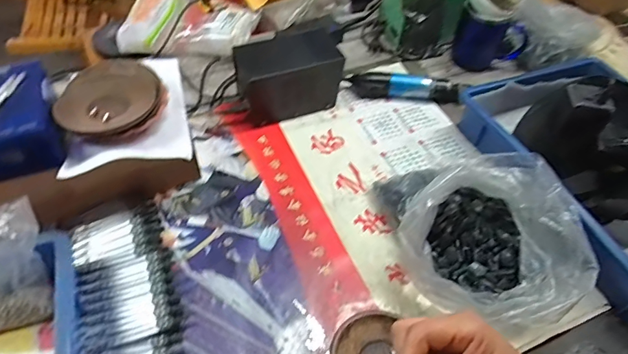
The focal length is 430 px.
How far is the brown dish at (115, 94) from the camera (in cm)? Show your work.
Opposite edges: (55, 122), (158, 77)
Real size across the line of sight ≈ 14.5 cm
Size in the image = √((158 - 55)² + (122 - 77)²) = 112 px
Depth = focal length × real size / size in the image = 430 × 14.5 / 112 = 55.7 cm
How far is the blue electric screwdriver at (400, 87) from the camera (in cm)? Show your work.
Opposite edges: (345, 78), (468, 87)
Real size across the line of sight ≈ 21.9 cm
Size in the image = √((468 - 345)² + (87 - 78)²) = 123 px
Depth = focal length × real size / size in the image = 430 × 21.9 / 123 = 76.6 cm
